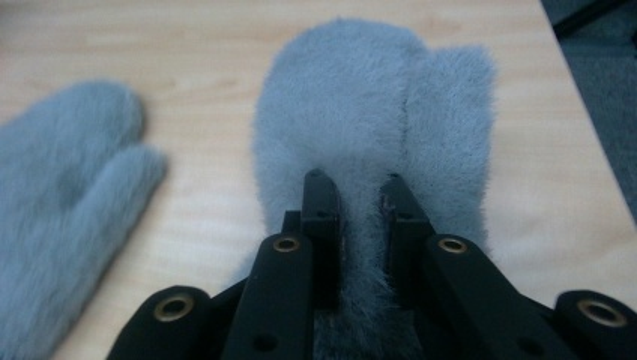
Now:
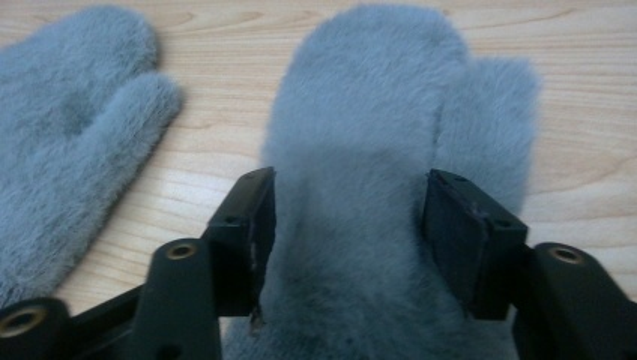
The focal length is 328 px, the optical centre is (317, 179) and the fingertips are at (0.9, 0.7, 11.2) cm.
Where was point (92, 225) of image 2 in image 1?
[85, 294]
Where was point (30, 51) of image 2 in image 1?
[27, 130]
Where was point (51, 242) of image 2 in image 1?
[49, 312]
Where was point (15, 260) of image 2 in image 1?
[17, 332]
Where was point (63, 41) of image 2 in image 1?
[57, 118]
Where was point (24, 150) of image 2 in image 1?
[24, 228]
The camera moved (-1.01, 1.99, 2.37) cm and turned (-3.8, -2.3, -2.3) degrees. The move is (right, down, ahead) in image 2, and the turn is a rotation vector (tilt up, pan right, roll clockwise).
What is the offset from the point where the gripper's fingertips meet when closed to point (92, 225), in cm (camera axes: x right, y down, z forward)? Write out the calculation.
In image 1: (85, 294)
Lens distortion: small
With the camera's turn undone = (85, 294) rotated by (3.8, 2.3, 2.3) degrees = (105, 259)
Parallax in y = 259 - 225 = 34 px
Pixels from centre = 259 - 179 = 80 px
Depth = (focal length * move down - pixels from centre * move ahead) / parallax = (328 * 1.99 - 80 * 2.37) / 34 = (652.72 - 189.6) / 34 = 463.12 / 34 = 13.6 cm
Right of the camera ~ -9.5 cm
Down from the camera ~ 1.9 cm
Offset = (right, down, depth) - fingertips = (-9.5, 1.9, 13.6) - (0.9, 0.7, 11.2) = (-10.4, 1.2, 2.4) cm
Between the fingers? no
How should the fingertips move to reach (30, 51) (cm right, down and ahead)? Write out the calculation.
In image 1: (27, 130)
Lens distortion: small
With the camera's turn undone = (27, 130) rotated by (3.8, 2.3, 2.3) degrees = (49, 98)
Parallax in y = 98 - 51 = 47 px
Pixels from centre = 98 - 179 = -81 px
Depth = (focal length * move down - pixels from centre * move ahead) / parallax = (328 * 1.99 - (-81) * 2.37) / 47 = (652.72 - (-191.97)) / 47 = 844.69 / 47 = 18.0 cm
Right of the camera ~ -15.9 cm
Down from the camera ~ -7.1 cm
Offset = (right, down, depth) - fingertips = (-15.9, -7.1, 18.0) - (0.9, 0.7, 11.2) = (-16.8, -7.8, 6.8) cm
Between the fingers? no
